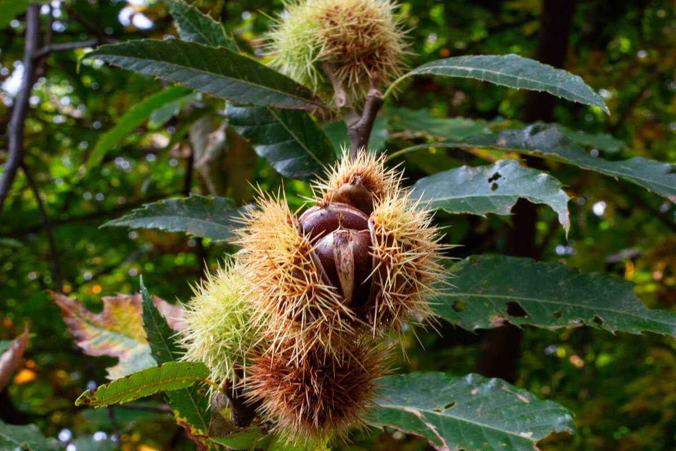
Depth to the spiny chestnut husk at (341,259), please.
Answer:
20.4 centimeters
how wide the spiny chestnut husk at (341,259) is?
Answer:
6.1 centimeters
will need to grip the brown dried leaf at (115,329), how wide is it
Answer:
3.9 centimeters
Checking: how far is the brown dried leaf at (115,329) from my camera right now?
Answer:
31.8 centimeters
